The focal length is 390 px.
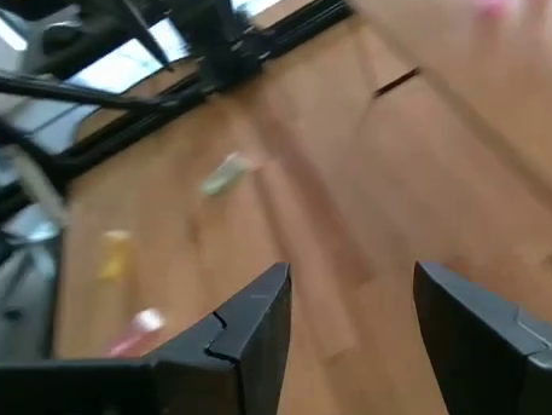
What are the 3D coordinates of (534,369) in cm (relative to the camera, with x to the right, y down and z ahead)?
(3.8, 2.4, 5.3)

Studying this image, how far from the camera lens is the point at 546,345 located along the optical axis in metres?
0.06

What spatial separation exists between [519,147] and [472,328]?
20.6cm

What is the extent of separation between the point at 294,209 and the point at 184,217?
168 millimetres

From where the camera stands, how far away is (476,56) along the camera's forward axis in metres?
0.28

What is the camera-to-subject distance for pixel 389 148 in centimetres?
46.3

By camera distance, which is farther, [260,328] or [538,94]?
[538,94]

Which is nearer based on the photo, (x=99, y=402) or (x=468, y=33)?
(x=99, y=402)

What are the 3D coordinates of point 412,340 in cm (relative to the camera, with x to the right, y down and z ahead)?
(12.1, 11.8, 33.5)

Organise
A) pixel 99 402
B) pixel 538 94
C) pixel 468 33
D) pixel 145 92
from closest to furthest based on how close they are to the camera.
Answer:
pixel 99 402, pixel 538 94, pixel 468 33, pixel 145 92

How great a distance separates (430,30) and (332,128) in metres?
0.21

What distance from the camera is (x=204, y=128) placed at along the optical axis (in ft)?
2.13

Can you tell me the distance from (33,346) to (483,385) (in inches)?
80.63

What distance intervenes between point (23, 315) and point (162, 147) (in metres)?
1.64

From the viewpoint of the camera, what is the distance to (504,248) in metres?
0.34

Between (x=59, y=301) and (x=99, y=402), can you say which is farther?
(x=59, y=301)

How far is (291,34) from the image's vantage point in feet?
2.19

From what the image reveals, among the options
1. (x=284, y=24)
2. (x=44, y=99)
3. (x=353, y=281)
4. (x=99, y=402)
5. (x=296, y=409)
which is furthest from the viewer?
(x=284, y=24)

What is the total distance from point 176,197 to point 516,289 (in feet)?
1.47

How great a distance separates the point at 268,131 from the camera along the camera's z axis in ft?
1.90

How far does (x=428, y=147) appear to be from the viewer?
439 mm

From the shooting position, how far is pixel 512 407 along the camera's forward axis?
58mm

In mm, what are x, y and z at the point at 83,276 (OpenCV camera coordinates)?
(-266, 96, 579)
